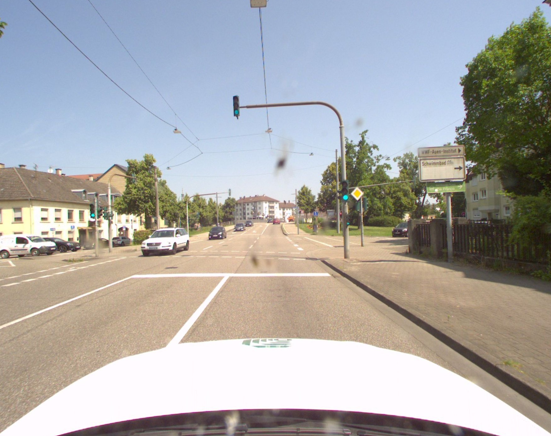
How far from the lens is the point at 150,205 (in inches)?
1533

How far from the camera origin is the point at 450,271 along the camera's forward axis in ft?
28.2

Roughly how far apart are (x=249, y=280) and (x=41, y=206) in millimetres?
39725

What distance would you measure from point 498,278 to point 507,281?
0.37 meters

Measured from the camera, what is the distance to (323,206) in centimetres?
7458

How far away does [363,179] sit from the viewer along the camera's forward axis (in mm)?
51970

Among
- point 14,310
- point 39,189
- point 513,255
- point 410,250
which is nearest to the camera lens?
point 14,310

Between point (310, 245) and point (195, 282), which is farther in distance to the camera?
point (310, 245)

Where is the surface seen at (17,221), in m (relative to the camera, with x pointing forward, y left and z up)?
(35.05, 30.63, -0.33)

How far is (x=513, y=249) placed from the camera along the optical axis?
8.56m

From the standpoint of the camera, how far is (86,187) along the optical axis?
49796 mm

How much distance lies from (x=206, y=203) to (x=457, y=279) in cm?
5874

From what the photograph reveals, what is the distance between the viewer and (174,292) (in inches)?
269

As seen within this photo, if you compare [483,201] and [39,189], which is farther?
[483,201]

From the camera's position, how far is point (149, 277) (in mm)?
8963

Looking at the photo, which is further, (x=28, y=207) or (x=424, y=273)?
(x=28, y=207)

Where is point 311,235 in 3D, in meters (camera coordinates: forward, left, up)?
(39.55, -4.46, -2.17)

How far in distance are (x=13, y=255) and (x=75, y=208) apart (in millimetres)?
21426

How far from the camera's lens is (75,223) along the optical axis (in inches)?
1642

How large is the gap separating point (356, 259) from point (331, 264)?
1.49 meters

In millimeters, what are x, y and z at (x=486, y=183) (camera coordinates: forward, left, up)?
(47256, -31327, 5072)

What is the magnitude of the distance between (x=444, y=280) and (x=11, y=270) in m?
16.5

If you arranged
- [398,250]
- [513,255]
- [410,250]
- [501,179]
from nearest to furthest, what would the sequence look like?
[513,255] < [410,250] < [398,250] < [501,179]
